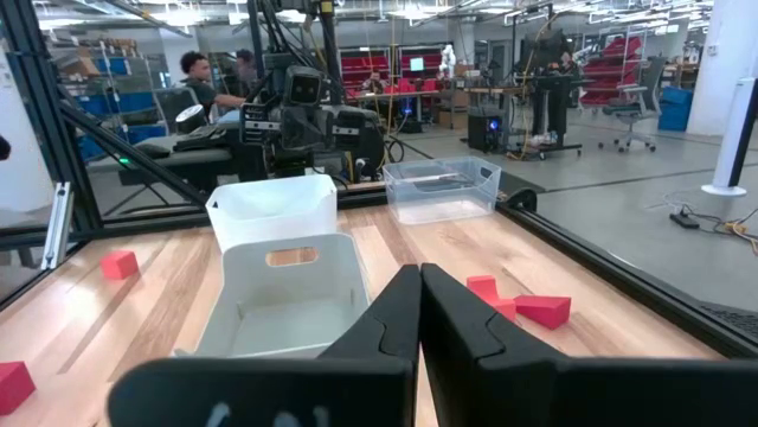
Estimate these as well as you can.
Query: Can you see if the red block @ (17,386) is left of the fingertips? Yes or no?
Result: yes
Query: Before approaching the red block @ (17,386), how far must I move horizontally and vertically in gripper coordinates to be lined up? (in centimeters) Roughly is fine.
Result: 32 cm to the left, 19 cm down
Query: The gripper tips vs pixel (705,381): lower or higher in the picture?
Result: higher
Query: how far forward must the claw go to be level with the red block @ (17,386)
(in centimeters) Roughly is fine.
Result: approx. 15 cm
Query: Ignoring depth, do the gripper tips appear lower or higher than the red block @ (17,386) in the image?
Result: higher
